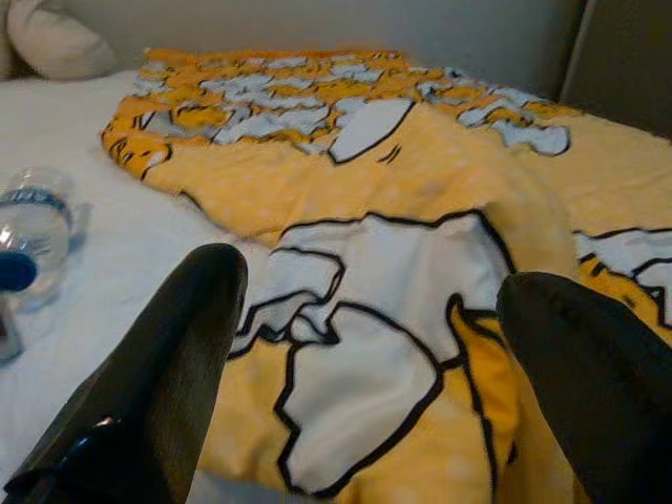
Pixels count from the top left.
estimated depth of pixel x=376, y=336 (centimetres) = 25.2
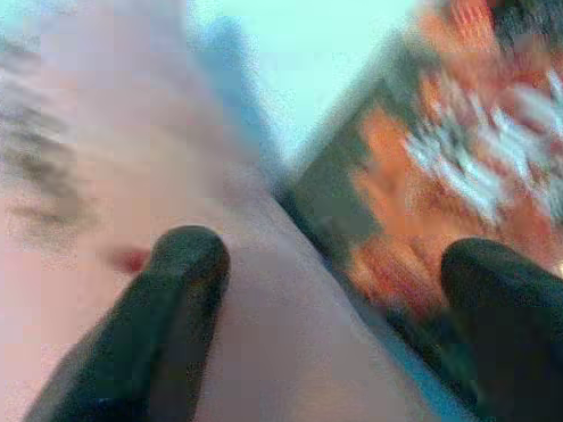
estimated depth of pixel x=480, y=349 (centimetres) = 8.8
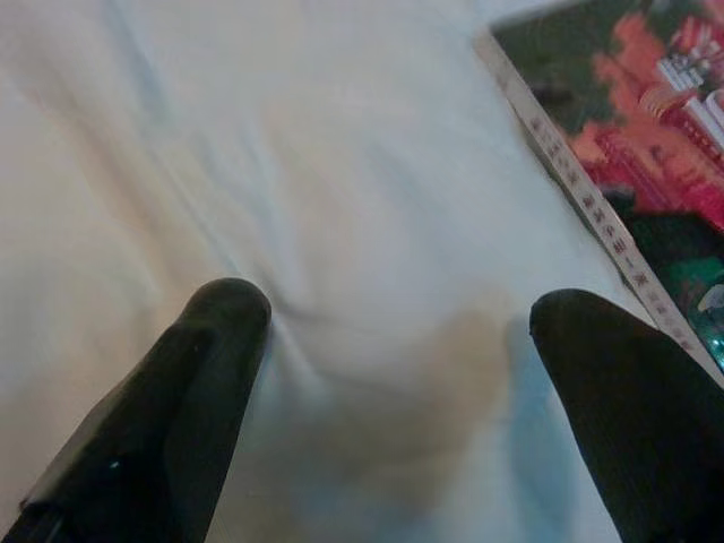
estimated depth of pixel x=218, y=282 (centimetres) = 10.2
